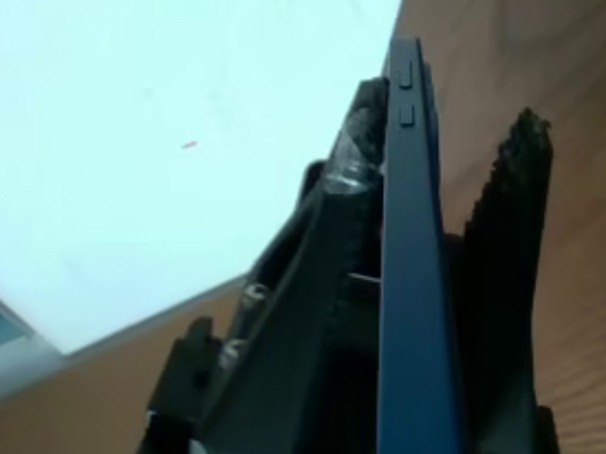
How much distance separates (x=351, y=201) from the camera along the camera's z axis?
0.460 ft

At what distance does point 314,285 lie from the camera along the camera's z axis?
14.2 cm

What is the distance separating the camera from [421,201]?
0.117 metres

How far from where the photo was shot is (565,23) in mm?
355

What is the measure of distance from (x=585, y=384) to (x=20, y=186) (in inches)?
16.48

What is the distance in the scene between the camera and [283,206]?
745mm

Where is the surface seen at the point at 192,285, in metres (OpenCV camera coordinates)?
(-0.121, 0.068, 0.841)

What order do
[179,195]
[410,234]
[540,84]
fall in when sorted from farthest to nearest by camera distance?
[179,195]
[540,84]
[410,234]

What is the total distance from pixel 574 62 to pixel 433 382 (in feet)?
1.048

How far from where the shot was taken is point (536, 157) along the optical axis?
138 mm

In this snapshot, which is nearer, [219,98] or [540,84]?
[540,84]

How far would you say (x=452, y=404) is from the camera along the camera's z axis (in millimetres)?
81

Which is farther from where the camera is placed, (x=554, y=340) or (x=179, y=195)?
(x=179, y=195)

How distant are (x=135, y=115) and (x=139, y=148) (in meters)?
0.044

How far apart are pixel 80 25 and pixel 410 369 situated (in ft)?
1.224

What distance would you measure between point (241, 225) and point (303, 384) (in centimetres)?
60.7

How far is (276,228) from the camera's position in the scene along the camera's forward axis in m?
0.787

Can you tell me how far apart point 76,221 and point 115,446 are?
0.924ft

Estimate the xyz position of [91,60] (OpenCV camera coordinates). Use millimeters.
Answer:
(-119, -95, 441)

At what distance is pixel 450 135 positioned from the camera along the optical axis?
0.518 metres

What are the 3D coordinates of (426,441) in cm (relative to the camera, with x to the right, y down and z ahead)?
(1.4, 2.4, 7.7)

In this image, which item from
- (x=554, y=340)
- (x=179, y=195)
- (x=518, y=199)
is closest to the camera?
(x=518, y=199)

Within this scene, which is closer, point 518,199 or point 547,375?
point 518,199
